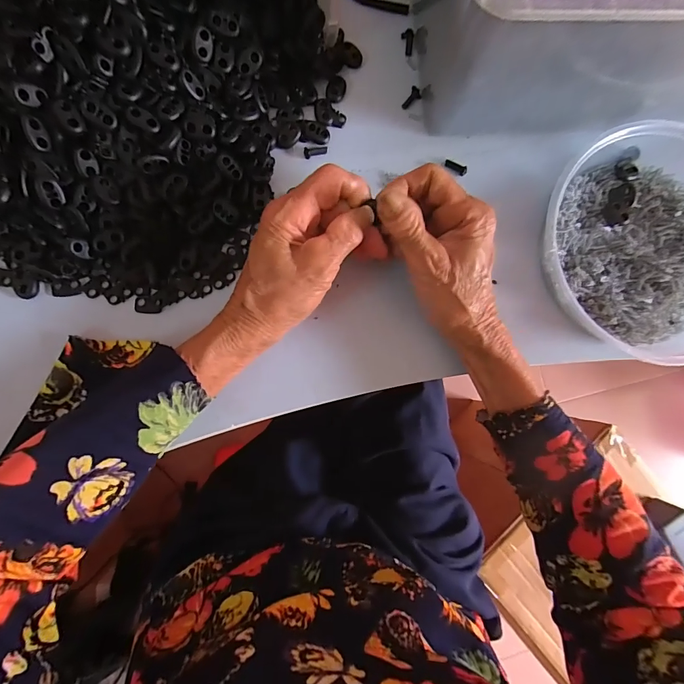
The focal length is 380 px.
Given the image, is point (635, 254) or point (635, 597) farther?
point (635, 254)

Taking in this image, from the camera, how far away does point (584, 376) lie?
1241 millimetres

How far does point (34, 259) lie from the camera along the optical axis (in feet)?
0.845

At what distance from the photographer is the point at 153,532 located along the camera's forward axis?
27.94 inches

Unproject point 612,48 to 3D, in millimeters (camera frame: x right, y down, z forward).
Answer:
(160, -174, 225)

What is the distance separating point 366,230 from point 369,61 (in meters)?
0.171

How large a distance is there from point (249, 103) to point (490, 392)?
0.918 ft

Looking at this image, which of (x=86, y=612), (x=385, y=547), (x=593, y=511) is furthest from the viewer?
(x=86, y=612)

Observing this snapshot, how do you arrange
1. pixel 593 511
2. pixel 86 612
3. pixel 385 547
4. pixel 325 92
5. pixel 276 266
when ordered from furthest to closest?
pixel 86 612
pixel 385 547
pixel 325 92
pixel 593 511
pixel 276 266

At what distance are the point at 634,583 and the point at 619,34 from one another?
1.076ft

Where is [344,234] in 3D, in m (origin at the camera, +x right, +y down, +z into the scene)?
(0.002, -0.067, 0.237)

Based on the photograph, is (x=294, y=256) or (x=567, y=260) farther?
(x=567, y=260)

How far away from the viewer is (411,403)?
41.4cm

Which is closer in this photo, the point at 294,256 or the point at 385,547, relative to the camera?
the point at 294,256

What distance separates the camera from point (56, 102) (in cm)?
23.8

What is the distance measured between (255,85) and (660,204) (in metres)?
0.350

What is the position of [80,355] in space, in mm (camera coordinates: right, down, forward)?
(-180, 9, 262)

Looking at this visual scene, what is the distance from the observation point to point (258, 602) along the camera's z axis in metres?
0.318

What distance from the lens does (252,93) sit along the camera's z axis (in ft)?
0.930

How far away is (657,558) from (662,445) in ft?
4.561

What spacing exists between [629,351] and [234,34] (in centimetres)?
36.4

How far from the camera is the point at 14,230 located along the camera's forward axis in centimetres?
25.1

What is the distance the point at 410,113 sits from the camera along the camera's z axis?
0.324 metres
